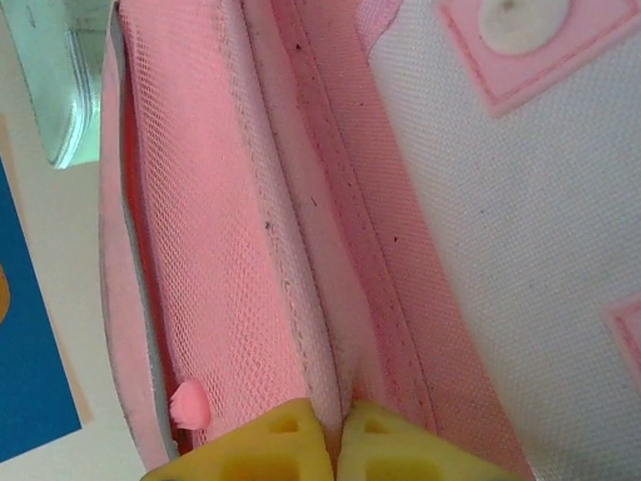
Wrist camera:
How far away does point (x=435, y=457) sit from the point where this was shot in metres?
roughly 0.070 meters

Tell me the distance from the viewpoint to point (x=234, y=434). I need it in metres.
roughly 0.076 meters

What is the depth value of point (x=56, y=421) in metres?
roughly 0.624 meters

how far away is point (x=273, y=418) from the camera in this shot
I need it in metres.
roughly 0.082 meters

Estimate, in the real 3D scene, the distance from point (x=15, y=457) to point (x=58, y=417). I need it in metres.
roughly 0.062 meters

Compared with point (x=318, y=405), is point (x=58, y=417) closer to the camera? Return a boolean.
false

Give me the range from the camera to point (x=15, y=457). I need it in metres.
roughly 0.599 meters

How far apart are point (x=56, y=421) and point (x=234, y=434) in real space, point to point in metres?
roughly 0.668 meters

